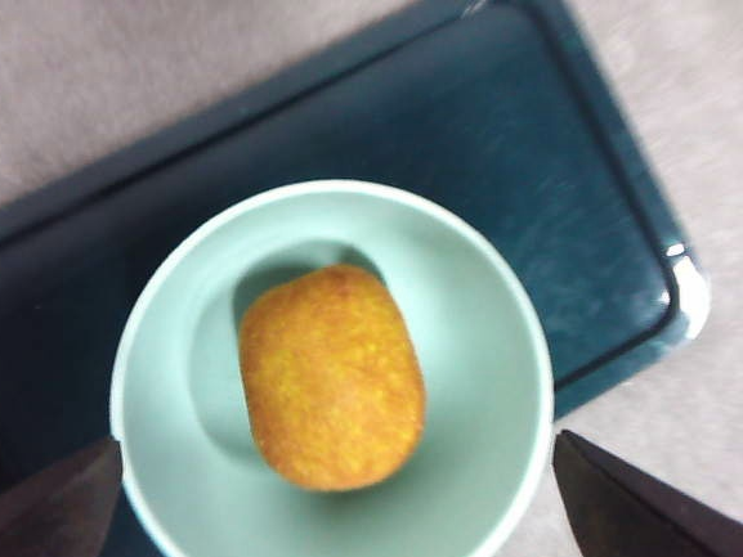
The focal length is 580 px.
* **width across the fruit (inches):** 2.2
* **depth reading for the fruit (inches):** 7.0
